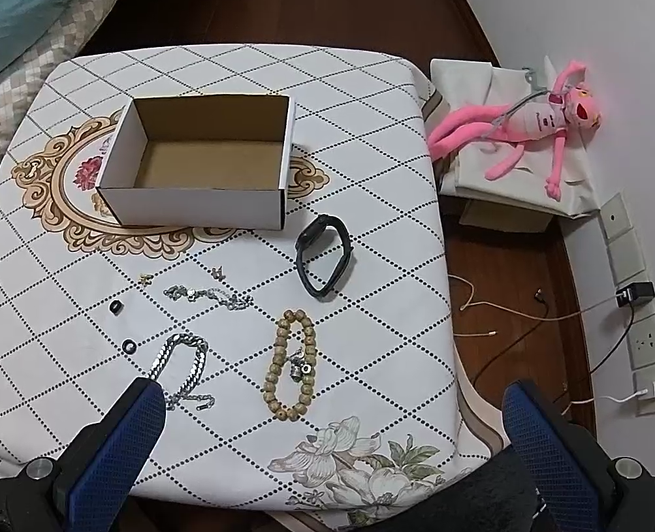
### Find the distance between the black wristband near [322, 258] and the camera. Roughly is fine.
39cm from the camera.

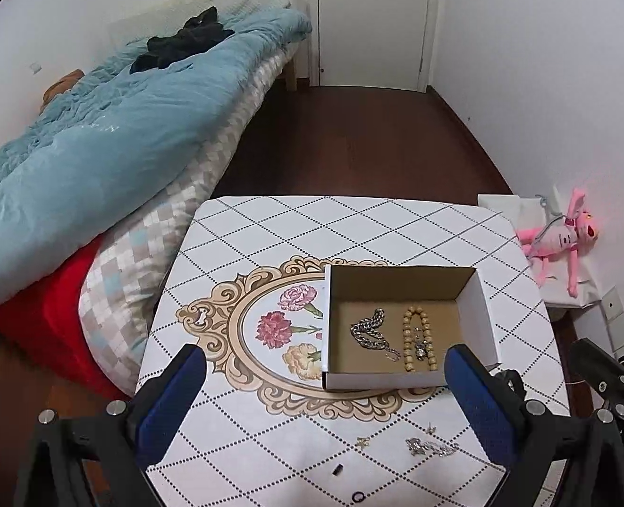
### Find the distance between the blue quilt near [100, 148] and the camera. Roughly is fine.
35cm from the camera.

